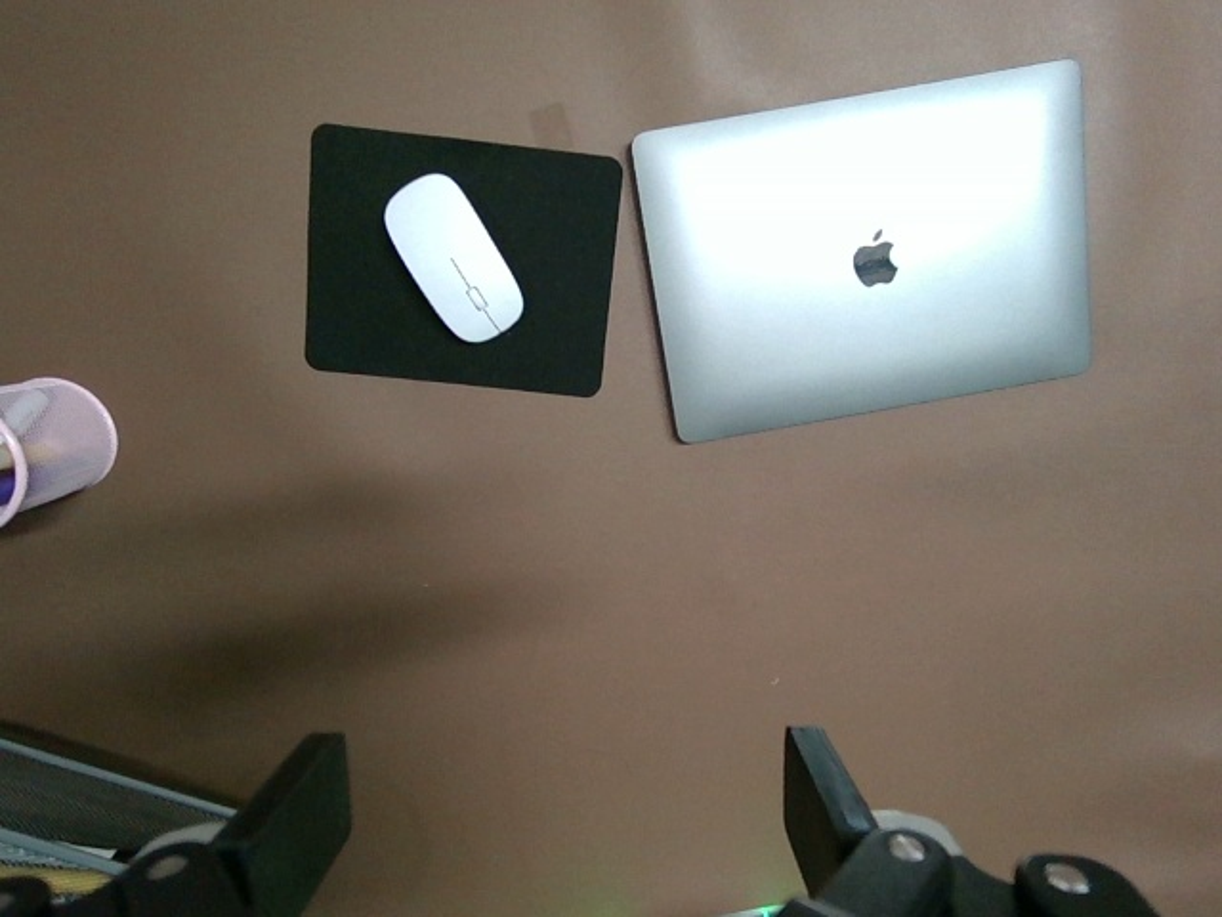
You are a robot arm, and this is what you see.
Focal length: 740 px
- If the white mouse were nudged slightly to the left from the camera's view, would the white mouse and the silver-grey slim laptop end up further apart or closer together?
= further apart
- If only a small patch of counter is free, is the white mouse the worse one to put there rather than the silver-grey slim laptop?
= no
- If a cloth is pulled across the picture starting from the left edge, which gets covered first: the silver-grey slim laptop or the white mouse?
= the white mouse
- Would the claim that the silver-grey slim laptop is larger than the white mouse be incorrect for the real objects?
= no
